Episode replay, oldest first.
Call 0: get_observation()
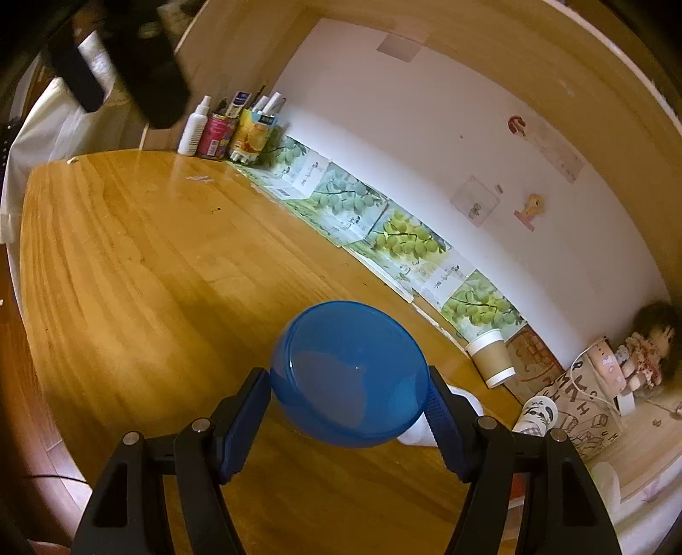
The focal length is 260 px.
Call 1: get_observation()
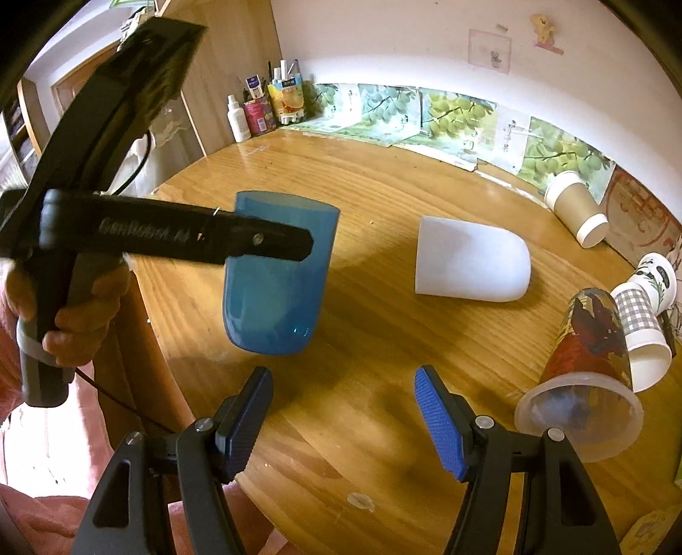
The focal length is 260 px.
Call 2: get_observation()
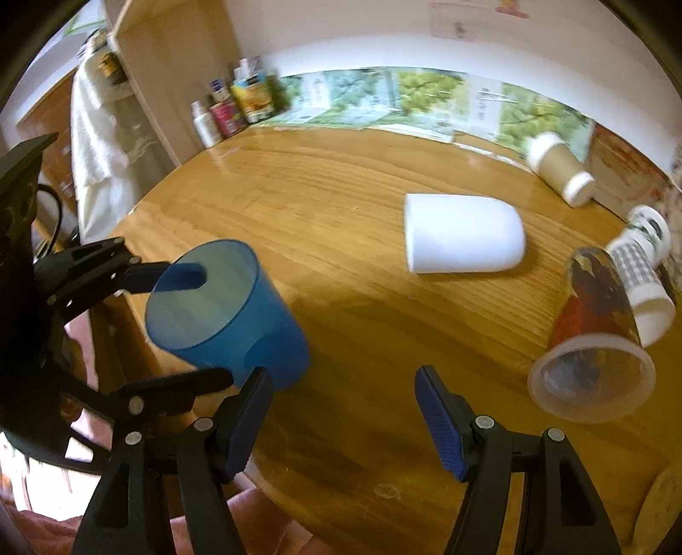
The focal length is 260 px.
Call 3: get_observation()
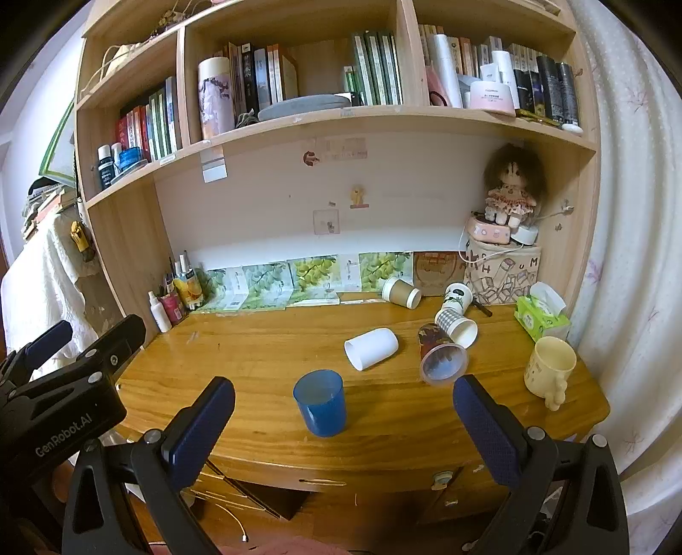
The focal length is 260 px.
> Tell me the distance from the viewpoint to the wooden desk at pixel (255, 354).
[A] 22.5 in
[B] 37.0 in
[A] 22.5 in
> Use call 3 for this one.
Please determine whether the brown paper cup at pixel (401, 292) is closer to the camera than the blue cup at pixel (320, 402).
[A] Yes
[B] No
[B] No
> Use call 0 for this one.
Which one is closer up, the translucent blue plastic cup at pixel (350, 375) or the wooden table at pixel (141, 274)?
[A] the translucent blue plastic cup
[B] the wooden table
[A] the translucent blue plastic cup
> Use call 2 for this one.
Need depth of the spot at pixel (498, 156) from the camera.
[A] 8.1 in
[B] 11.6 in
[B] 11.6 in
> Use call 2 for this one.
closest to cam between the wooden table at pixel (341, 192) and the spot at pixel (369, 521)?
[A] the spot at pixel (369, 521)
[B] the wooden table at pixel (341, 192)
[A] the spot at pixel (369, 521)
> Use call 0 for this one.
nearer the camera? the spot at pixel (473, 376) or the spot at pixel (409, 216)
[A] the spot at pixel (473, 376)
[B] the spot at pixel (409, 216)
[A] the spot at pixel (473, 376)
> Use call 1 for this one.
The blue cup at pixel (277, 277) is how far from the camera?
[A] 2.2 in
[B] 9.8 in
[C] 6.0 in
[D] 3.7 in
[C] 6.0 in
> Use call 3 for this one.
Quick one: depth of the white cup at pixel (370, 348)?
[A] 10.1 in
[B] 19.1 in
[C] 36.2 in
[B] 19.1 in
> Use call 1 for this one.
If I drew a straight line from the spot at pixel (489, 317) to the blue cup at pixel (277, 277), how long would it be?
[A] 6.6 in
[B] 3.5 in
[A] 6.6 in
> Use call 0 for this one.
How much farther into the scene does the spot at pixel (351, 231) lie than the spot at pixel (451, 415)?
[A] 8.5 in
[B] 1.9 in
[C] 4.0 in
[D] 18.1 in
[D] 18.1 in
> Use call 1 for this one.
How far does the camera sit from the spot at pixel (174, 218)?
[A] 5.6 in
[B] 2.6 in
[B] 2.6 in
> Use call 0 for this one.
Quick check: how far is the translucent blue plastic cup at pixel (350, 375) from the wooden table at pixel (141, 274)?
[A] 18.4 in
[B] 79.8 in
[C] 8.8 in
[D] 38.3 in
[C] 8.8 in
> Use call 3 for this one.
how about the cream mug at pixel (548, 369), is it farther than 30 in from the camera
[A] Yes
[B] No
[B] No
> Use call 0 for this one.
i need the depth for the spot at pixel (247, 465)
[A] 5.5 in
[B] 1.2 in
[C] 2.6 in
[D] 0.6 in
[A] 5.5 in
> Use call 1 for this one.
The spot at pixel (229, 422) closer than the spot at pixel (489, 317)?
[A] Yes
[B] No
[A] Yes
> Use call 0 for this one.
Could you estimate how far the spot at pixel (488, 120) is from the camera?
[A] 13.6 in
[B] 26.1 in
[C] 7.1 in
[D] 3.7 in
[A] 13.6 in
